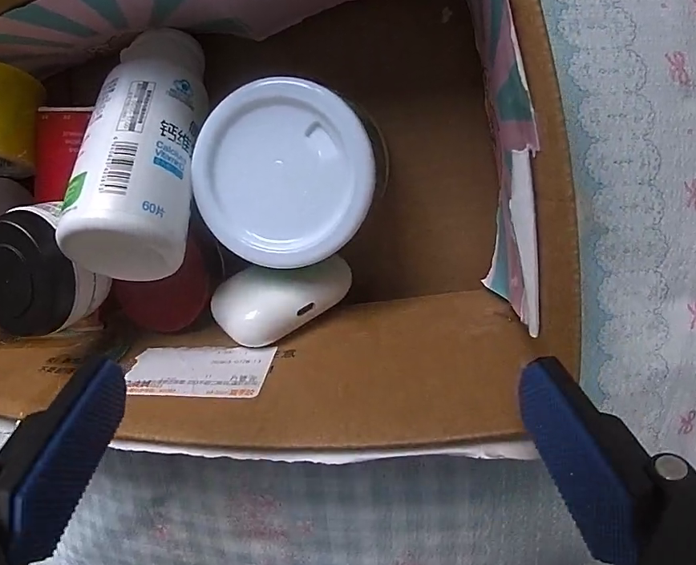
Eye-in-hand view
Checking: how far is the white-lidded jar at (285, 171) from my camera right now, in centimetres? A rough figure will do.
About 17 centimetres from the camera.
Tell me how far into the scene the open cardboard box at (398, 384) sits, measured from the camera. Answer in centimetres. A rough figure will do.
Somewhere near 16 centimetres.
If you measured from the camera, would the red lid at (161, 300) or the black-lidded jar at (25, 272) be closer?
The black-lidded jar, I think.
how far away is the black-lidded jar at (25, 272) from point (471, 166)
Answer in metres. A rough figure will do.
About 0.19 metres.
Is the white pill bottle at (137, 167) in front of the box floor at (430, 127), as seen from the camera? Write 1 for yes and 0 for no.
1
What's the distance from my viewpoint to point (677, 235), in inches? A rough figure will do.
I'd estimate 8 inches.
